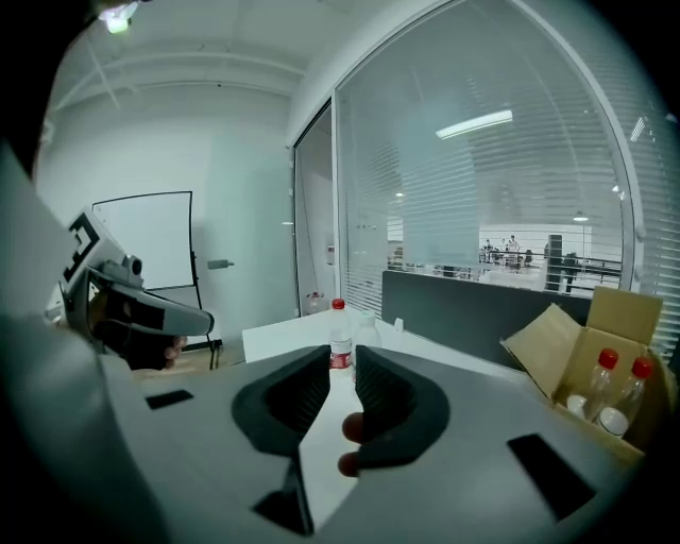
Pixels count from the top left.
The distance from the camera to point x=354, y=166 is 85 cm.
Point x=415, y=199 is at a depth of 60 cm.
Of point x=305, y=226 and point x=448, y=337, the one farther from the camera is point x=305, y=226.
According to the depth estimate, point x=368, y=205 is 81 cm from the camera.
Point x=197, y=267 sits 115 cm from the camera.
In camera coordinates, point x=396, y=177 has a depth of 65 cm.
